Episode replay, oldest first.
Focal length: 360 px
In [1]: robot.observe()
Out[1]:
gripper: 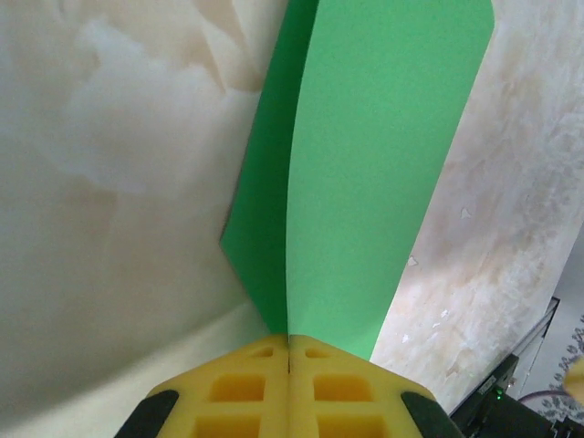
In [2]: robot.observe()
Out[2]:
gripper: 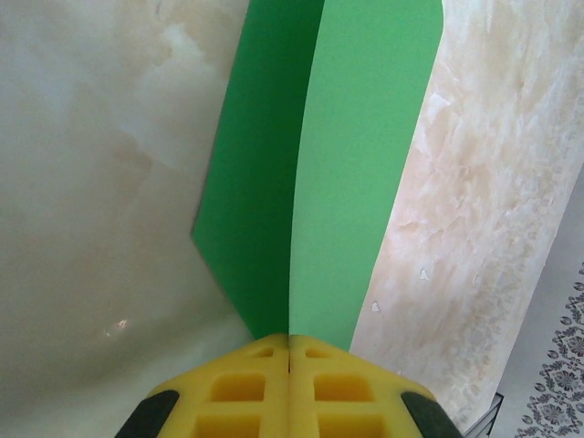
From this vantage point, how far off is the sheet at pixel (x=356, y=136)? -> It's about 115 millimeters away.
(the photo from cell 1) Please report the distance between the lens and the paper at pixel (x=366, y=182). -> Around 116 millimeters.
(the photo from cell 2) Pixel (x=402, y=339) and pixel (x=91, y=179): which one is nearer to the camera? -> Looks like pixel (x=91, y=179).
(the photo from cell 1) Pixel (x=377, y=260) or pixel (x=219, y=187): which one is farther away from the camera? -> Farther: pixel (x=377, y=260)
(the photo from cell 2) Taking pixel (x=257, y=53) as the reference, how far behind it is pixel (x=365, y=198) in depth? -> By about 40 millimeters.
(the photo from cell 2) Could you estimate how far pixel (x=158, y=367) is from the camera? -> Its depth is about 106 millimeters.
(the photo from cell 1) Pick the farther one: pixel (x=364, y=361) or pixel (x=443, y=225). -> pixel (x=443, y=225)
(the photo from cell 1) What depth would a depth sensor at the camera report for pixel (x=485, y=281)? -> Maybe 274 millimeters.
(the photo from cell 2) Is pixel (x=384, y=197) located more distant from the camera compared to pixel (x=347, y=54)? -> yes
